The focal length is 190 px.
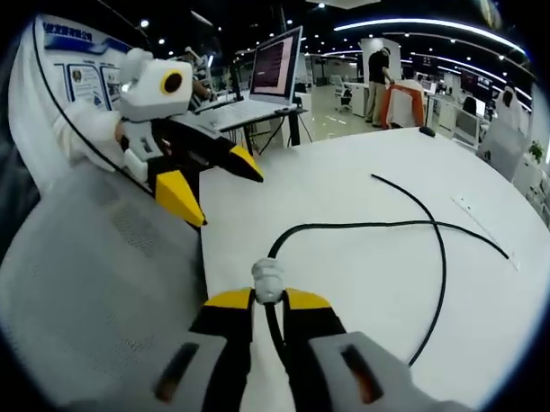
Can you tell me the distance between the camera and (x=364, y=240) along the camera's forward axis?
29.1 centimetres

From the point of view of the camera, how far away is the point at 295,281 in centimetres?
25.3

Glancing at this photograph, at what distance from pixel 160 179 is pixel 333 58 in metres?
6.396

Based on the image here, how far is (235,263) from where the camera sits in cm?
28.9

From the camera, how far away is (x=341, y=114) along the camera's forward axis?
12.754 feet

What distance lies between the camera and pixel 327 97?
453.3 centimetres

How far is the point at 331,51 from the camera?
4189mm

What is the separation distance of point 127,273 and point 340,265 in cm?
29.3

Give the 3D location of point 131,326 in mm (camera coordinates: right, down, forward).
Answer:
(-159, 135, 134)

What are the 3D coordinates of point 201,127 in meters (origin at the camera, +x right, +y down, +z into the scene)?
(-0.084, -0.090, 0.193)

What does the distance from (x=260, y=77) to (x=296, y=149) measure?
1.040 feet

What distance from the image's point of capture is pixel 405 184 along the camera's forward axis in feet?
1.284

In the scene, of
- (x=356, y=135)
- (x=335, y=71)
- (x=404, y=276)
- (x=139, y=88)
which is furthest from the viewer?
(x=335, y=71)

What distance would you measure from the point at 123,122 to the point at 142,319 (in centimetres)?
22.1

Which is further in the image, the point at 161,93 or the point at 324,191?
the point at 324,191

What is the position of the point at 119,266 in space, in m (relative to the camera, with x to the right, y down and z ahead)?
(-0.187, 0.074, 0.163)

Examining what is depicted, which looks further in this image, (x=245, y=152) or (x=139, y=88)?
(x=245, y=152)

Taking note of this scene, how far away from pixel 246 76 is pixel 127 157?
5344mm

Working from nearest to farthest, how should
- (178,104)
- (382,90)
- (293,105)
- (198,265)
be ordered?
(178,104) < (198,265) < (293,105) < (382,90)

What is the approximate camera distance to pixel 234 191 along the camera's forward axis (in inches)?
17.78

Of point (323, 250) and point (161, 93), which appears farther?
point (323, 250)

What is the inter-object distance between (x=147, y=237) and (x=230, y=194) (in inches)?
9.34

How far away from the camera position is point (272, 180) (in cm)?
46.8
